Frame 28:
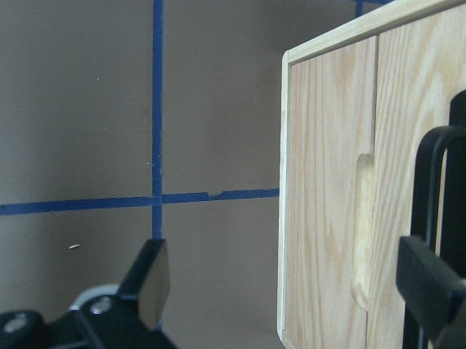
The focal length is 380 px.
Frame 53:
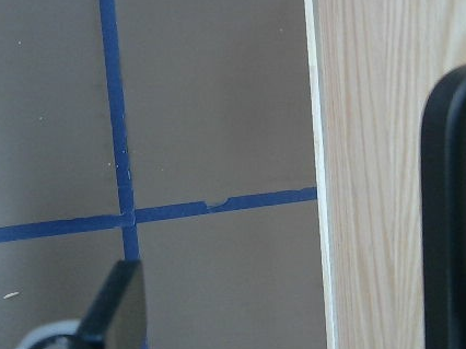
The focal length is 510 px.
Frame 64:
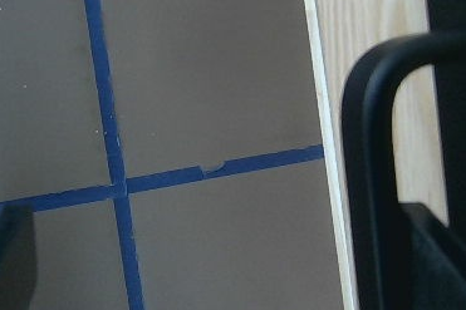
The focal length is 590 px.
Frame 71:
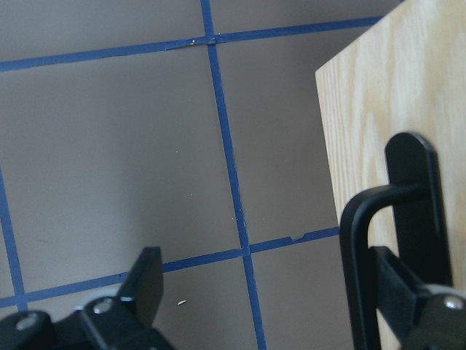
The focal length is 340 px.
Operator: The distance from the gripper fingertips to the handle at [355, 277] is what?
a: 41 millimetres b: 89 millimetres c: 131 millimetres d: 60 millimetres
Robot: a
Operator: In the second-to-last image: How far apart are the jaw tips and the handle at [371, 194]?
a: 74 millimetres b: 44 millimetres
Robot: b
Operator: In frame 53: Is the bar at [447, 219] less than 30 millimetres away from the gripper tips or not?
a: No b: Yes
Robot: a
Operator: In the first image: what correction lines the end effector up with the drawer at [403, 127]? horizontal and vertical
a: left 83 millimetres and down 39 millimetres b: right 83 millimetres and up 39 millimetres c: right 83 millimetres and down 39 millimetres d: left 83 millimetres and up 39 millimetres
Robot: b
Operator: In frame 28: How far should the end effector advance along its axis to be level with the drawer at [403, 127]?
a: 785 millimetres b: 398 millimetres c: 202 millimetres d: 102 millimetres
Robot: d
